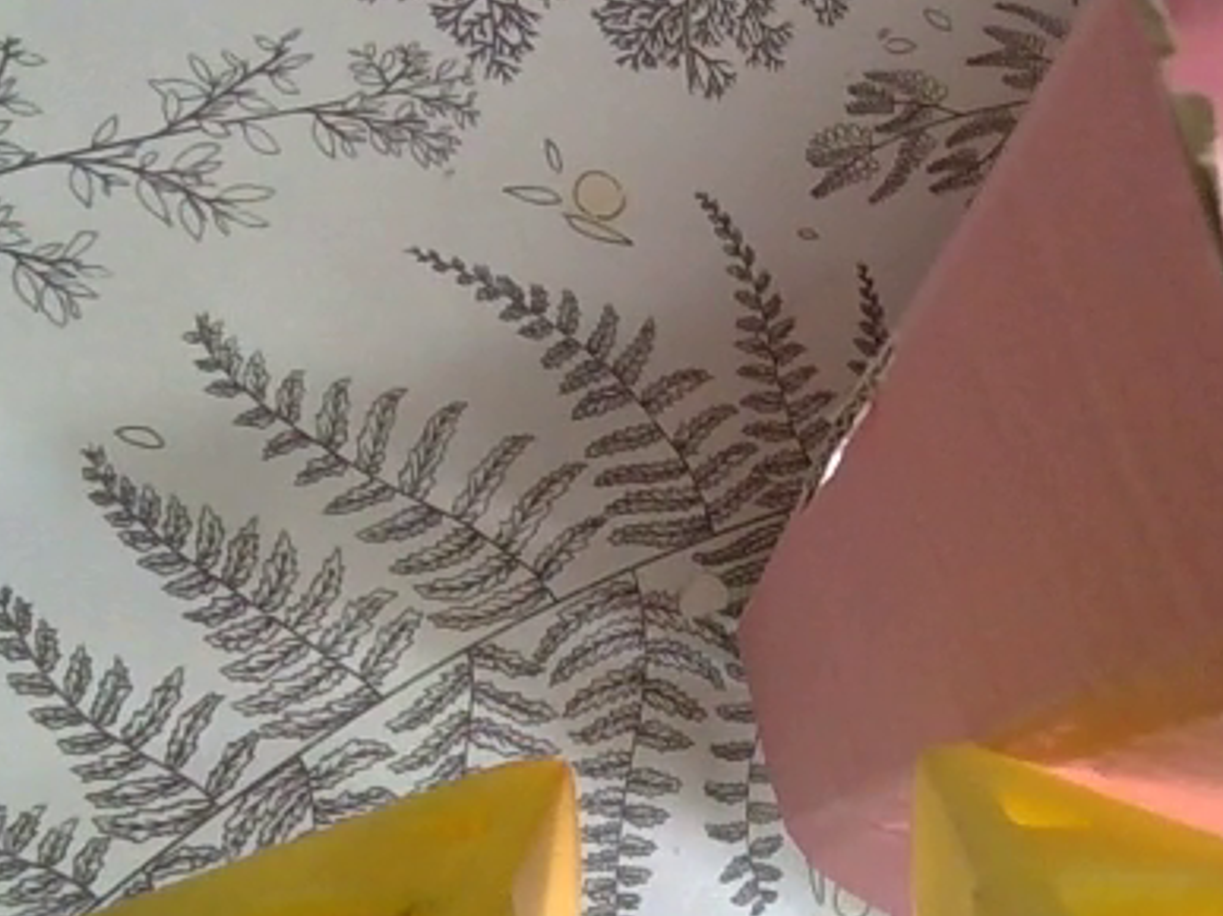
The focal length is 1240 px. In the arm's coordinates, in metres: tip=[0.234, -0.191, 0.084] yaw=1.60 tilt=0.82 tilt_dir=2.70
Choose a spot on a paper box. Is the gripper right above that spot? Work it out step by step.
Paper box: pixel (1189, 427)
Spot straight below the gripper: (506, 772)
Offset right in the picture ≈ 0.004 m
Offset up in the picture ≈ 0.021 m
Picture right, in the arm's axes = (cos(yaw), sin(yaw)) = (cos(1.60), sin(1.60)) = (-0.029, 1.000)
Picture up, in the arm's axes = (-sin(yaw), cos(yaw)) = (-1.000, -0.029)
Move = offset right · picture right + offset up · picture up = 0.004 · (-0.029, 1.000) + 0.021 · (-1.000, -0.029) = (-0.021, 0.003) m
Target = tip + move = (0.234, -0.191) + (-0.021, 0.003) = (0.213, -0.188) m
Length of the move = √((-0.021)² + 0.003²) = 0.021 m
Lined up (within 0.02 m)? 0.021 ≥ 0.02, so no
